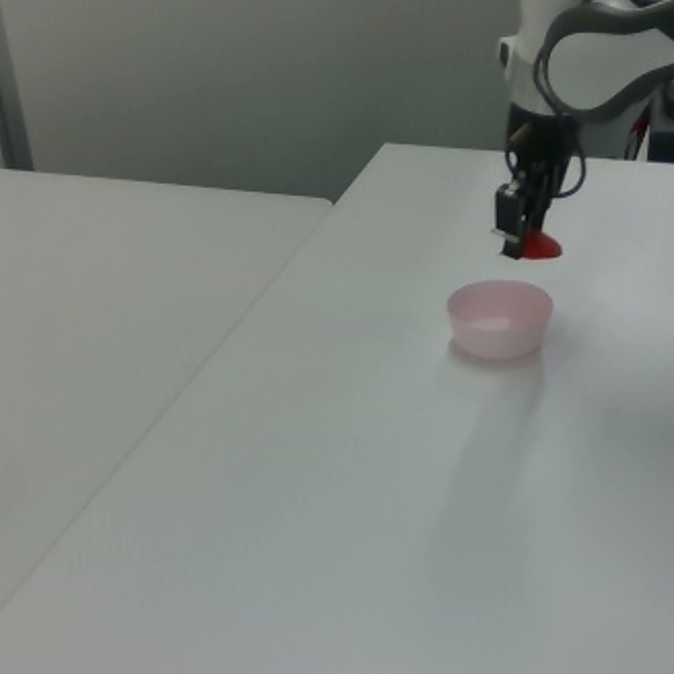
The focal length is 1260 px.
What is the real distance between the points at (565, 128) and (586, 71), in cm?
18.1
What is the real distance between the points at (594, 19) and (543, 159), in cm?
22.3
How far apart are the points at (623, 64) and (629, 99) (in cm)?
3.4
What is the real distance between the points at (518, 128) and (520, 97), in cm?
3.7
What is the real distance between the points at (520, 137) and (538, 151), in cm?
2.4
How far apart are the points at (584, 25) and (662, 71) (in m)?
0.08
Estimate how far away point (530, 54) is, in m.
1.21
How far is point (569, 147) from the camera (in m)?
1.28
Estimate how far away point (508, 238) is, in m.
1.36
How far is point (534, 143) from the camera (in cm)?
127.2
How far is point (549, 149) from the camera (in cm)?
127.3
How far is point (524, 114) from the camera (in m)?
1.26
